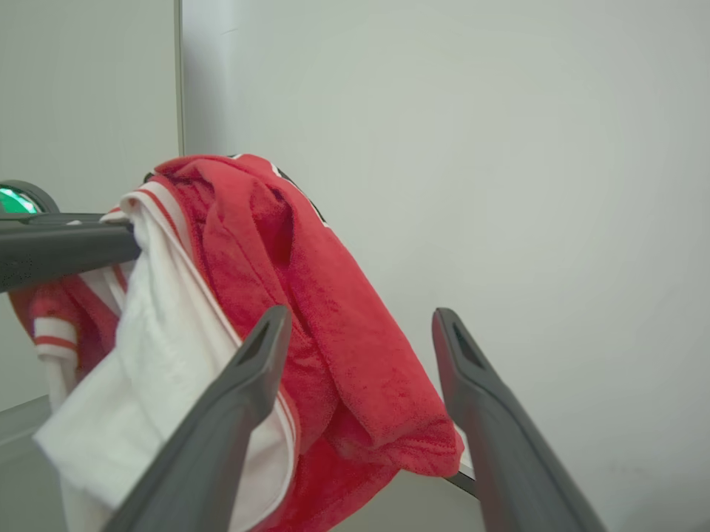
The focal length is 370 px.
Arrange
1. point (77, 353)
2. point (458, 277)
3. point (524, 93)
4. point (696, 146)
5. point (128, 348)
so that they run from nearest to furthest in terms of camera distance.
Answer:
1. point (128, 348)
2. point (77, 353)
3. point (696, 146)
4. point (524, 93)
5. point (458, 277)

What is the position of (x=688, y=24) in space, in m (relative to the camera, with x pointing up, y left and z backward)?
(0.276, -0.378, -0.391)

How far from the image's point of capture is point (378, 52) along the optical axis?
0.659 metres

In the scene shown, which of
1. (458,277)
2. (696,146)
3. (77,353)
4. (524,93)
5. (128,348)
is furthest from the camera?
(458,277)

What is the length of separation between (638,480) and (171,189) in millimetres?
702

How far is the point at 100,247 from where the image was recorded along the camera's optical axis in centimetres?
13.7

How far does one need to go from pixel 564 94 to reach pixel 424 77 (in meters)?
0.223

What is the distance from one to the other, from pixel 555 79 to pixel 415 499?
76.0cm

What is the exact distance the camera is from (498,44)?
1.734 feet

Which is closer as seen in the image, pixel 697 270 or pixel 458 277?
pixel 697 270

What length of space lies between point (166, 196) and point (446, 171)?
543mm

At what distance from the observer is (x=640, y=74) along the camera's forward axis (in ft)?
1.405

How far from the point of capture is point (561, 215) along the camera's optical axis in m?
0.510

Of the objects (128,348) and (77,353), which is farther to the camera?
(77,353)

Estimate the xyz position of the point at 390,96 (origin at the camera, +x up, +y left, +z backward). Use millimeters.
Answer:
(301, -63, -658)

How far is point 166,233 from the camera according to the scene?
13.2 cm

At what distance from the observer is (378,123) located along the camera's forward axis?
684 millimetres

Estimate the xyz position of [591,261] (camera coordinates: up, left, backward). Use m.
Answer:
(0.006, -0.334, -0.493)

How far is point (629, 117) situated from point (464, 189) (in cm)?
23.4

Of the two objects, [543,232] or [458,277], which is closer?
[543,232]

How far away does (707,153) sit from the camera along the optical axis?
39.8cm

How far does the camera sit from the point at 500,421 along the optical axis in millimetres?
66

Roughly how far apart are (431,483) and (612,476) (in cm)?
33.9
